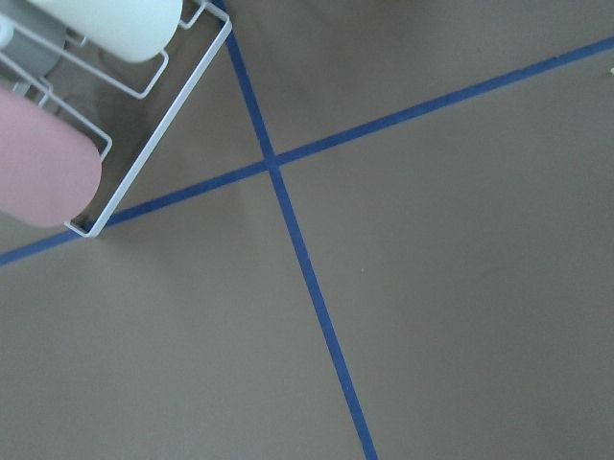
The camera is separated from the spot at column 32, row 344 by three hundred ninety-three millimetres.
From the viewpoint of this photo, the spot at column 305, row 48 is three hundred ninety-six millimetres away.
The range from the camera to the spot at column 355, row 265 is three hundred eighty-eight millimetres.
Along the camera's viewing axis, the spot at column 62, row 87 is three hundred ninety-nine millimetres out.
The segment joining the spot at column 305, row 48 and the spot at column 440, row 42 has a length of one hundred nineteen millimetres.
A string stretched from the spot at column 32, row 344 to the spot at column 355, row 265 would measure two hundred ninety-four millimetres.
